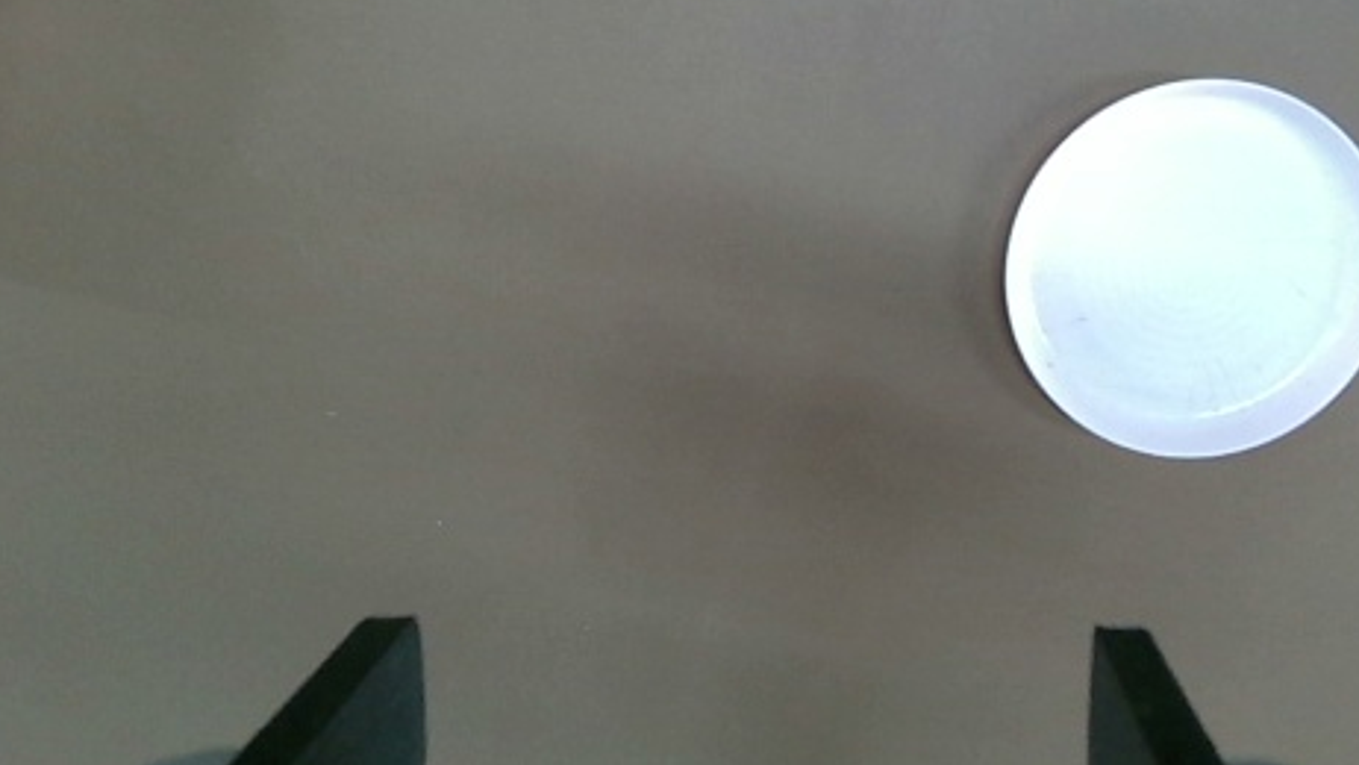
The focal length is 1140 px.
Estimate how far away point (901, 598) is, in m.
0.597
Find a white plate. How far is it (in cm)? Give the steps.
Position in the image: (1204, 251)
Opposite edges: (1200, 80), (1200, 454)
Apparent size = 454 - 80 = 374 px
Actual size ~ 18.4 cm
Depth = focal length * actual size / apparent size = 1140 * 18.4 / 374 = 56.1 cm
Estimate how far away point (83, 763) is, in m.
0.625
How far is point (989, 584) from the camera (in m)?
0.594
